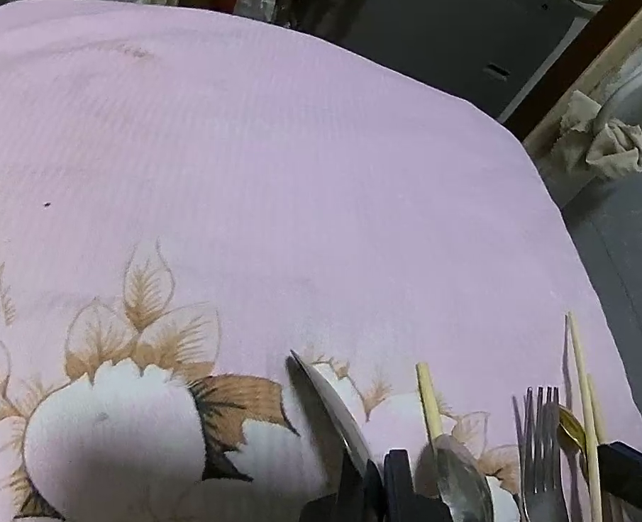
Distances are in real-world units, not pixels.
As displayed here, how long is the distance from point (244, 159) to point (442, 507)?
0.154 metres

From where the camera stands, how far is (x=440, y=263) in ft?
0.646

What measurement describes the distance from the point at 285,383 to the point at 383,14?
947mm

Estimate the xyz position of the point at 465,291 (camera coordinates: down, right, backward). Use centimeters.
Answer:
(1.3, 6.6, -19.3)

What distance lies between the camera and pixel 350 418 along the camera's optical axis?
0.123m

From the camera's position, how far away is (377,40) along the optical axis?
91.1 cm

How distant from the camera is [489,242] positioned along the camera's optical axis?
0.225 m

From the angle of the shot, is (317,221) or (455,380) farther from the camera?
(317,221)

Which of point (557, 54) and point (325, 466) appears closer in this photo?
point (325, 466)

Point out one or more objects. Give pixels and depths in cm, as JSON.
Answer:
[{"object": "pink flower-printed cloth", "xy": [210, 155], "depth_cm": 17.9}, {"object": "long steel spoon", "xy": [334, 407], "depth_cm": 12.5}, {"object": "gold-coloured spoon", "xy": [569, 428], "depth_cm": 16.1}, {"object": "four-tined steel fork", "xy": [543, 467], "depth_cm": 14.6}, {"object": "pale wooden chopstick", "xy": [431, 407], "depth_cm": 14.5}]

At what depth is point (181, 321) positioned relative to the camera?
0.130 meters

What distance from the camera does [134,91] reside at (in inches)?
7.25

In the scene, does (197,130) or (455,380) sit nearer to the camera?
(455,380)

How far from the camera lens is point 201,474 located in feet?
0.337

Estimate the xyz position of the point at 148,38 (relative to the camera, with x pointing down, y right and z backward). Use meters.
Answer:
(-0.131, -0.100, -0.214)

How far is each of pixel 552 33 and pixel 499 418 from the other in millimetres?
1111

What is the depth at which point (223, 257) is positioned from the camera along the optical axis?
0.151 metres

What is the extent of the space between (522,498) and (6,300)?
19.4 centimetres
